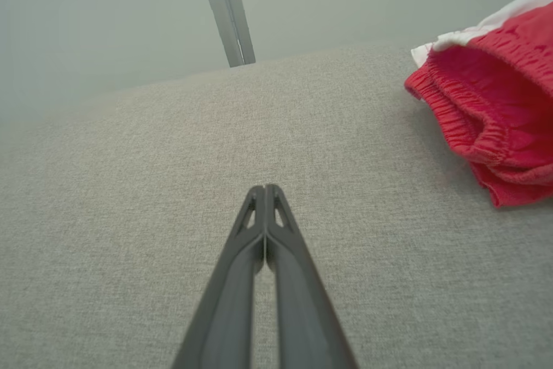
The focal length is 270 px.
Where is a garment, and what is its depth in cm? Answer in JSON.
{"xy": [509, 85], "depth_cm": 14.9}
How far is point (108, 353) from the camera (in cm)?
15.1
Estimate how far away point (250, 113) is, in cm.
27.8
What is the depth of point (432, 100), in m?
0.17
